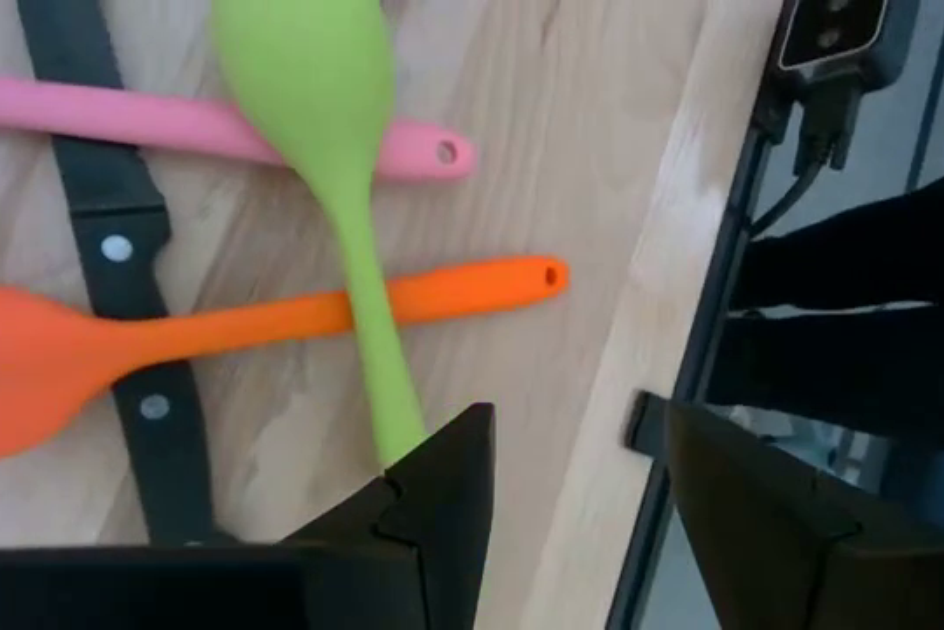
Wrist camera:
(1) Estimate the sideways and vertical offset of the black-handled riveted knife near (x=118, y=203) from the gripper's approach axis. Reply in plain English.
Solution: Aligning the claw with the black-handled riveted knife near (x=118, y=203) in the tool frame takes 4.2 inches to the left and 1.4 inches up.
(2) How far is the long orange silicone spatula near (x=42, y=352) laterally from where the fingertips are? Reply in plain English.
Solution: Taken left-right from the claw, the long orange silicone spatula near (x=42, y=352) is located 4.4 inches to the left.
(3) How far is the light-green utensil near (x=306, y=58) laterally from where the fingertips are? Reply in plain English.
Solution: Taken left-right from the claw, the light-green utensil near (x=306, y=58) is located 2.4 inches to the left.
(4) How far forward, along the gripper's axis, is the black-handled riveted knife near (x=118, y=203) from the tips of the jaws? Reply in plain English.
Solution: Only counting the approach direction, the black-handled riveted knife near (x=118, y=203) is forward of the fingertip plane by 1.5 inches.
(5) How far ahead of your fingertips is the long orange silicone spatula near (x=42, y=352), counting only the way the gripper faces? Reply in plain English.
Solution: Looking down the gripper's axis, the fingertips are behind the long orange silicone spatula near (x=42, y=352) by 0.5 inches.
